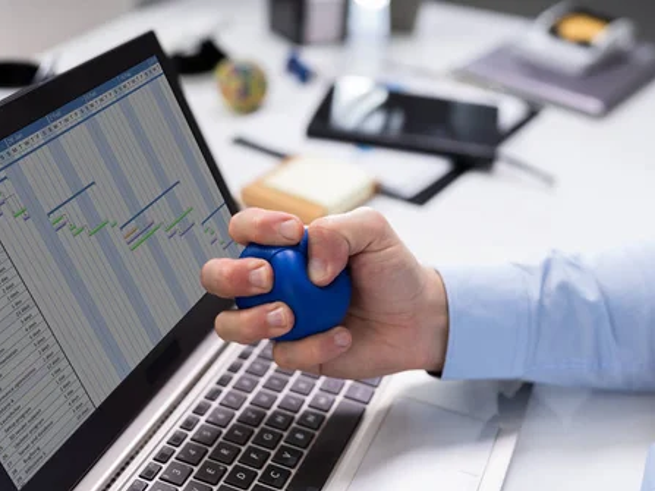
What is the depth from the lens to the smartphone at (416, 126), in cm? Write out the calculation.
Opposite edges: (319, 104), (500, 136)
Physical size across the line of sight ≈ 22.0 cm
Size in the image = √((500 − 319)² + (136 − 104)²) = 184 px
Focal length ≈ 760 px
Depth = focal length × physical size / size in the image = 760 × 22.0 / 184 = 90.9 cm
